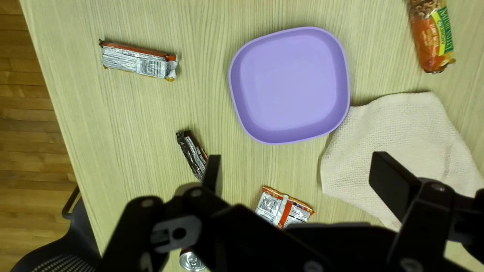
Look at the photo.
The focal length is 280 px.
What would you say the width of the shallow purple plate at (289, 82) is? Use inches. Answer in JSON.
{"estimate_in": 7}
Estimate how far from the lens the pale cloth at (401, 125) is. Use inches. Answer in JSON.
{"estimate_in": 19}
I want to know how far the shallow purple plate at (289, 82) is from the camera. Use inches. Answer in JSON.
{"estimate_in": 18}
